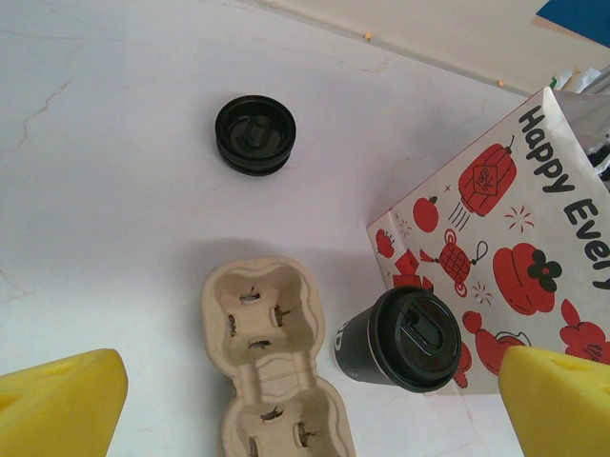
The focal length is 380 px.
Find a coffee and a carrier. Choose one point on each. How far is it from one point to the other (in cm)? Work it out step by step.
Coffee: pixel (409, 338), depth: about 29.9 cm
Carrier: pixel (273, 367), depth: about 31.3 cm
Gap in the image plane: about 11.4 cm
Depth gap = 31.3 - 29.9 = 1.4 cm
Distance = sqrt(gap in the image plane^2 + depth gap^2) = sqrt(11.4^2 + 1.4^2) = 11.5 cm
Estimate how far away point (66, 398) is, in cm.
7.3
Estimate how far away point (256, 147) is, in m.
0.429
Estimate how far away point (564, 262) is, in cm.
26.0
